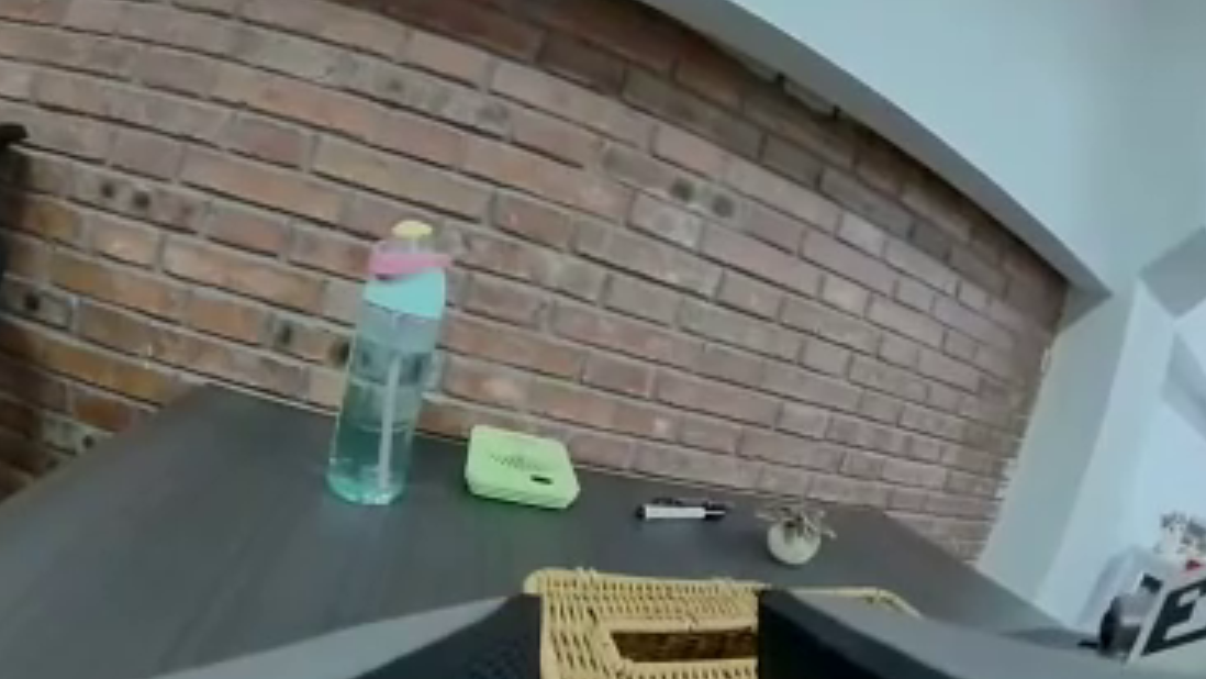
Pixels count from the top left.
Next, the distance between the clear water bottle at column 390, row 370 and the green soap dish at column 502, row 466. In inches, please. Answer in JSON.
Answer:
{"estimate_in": 7.5}
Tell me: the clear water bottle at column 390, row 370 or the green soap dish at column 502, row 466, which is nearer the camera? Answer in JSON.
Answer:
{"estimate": "clear water bottle"}
